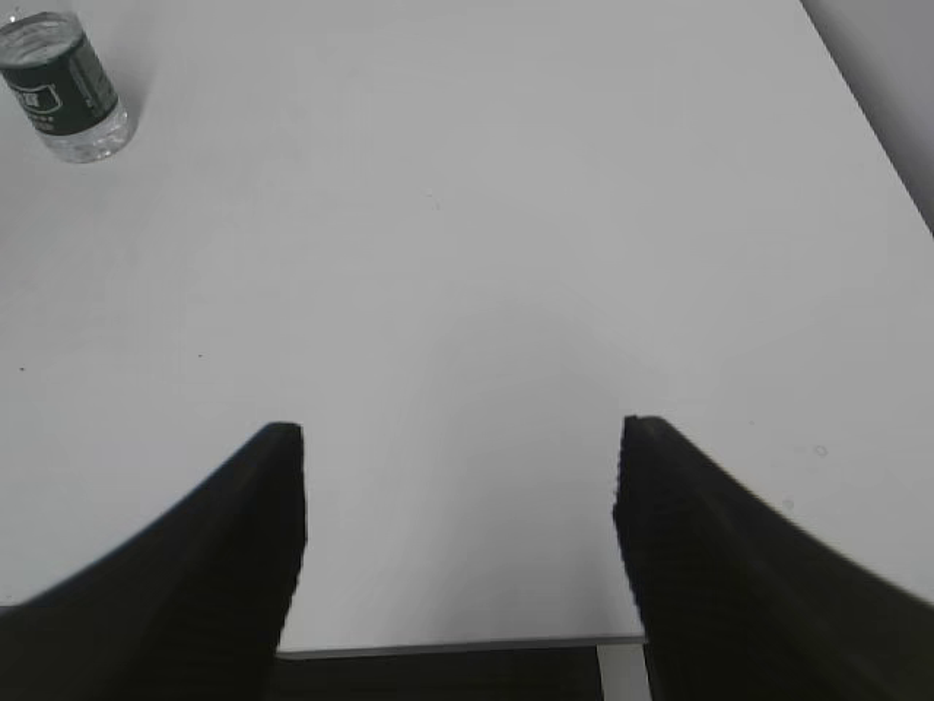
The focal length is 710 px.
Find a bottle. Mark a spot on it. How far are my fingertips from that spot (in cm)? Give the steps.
Where the fingertips would meet: pixel (463, 474), depth ≈ 12.1 cm
Bottle: pixel (50, 64), depth ≈ 43.3 cm
Ahead = object depth − fingertip depth = 43.3 − 12.1 = 31.2 cm
Right of the fingertips ≈ -25.1 cm
Down from the fingertips ≈ -18.1 cm
Straight-line distance = √(ahead² + right² + down²) = √(31.2² + (-25.1)² + (-18.1)²) = 43.9 cm
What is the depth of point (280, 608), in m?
0.107
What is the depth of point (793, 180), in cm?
49.2
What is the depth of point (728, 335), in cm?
41.7
